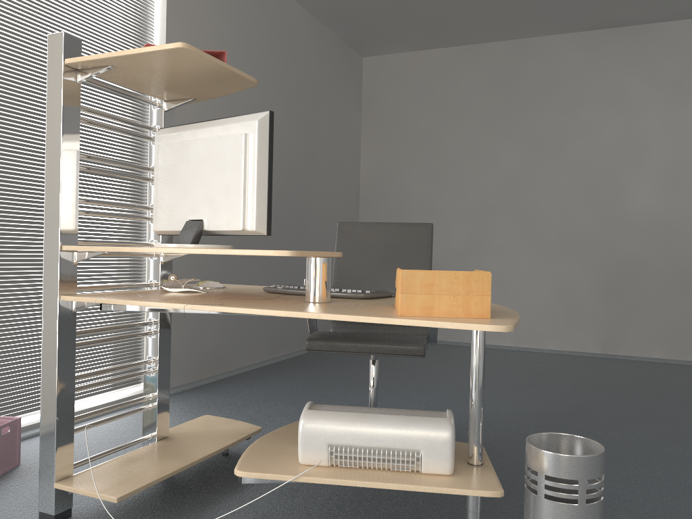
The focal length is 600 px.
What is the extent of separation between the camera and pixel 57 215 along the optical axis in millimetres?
1898

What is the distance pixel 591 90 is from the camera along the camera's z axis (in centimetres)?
551

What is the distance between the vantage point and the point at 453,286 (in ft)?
4.88

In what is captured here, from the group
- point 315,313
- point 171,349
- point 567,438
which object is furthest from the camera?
point 171,349

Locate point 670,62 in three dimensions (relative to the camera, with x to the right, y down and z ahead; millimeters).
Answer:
(2844, -1726, 5250)

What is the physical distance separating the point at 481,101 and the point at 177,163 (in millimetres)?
4546

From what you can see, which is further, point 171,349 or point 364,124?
point 364,124

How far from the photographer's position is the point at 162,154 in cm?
201

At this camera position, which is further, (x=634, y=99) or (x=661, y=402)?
(x=634, y=99)

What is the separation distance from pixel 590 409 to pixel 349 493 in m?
1.95

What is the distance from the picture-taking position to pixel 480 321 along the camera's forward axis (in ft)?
4.66

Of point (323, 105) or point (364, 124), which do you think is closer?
point (323, 105)

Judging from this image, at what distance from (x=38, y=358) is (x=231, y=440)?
3.92 ft

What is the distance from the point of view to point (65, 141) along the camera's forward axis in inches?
75.0

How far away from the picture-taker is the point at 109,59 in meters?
1.82

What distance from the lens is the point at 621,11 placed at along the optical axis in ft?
16.7

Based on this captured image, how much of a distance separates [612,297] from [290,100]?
11.0ft

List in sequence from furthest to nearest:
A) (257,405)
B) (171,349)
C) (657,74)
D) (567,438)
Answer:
(657,74)
(171,349)
(257,405)
(567,438)

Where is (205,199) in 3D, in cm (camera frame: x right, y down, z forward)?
(-44, -19, 188)

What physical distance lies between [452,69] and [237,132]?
4678mm

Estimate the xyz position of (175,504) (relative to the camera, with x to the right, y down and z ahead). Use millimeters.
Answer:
(-592, 850, 2080)

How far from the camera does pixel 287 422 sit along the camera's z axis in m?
3.11

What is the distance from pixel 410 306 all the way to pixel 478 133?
188 inches
